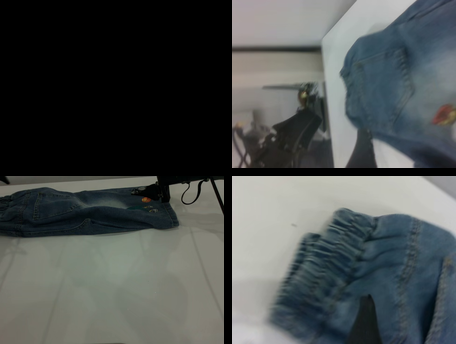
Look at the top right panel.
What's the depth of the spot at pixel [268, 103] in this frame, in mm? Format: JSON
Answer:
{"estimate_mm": 3174}
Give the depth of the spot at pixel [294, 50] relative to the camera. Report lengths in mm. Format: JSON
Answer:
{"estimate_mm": 1044}
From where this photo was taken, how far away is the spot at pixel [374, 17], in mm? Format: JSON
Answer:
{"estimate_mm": 449}
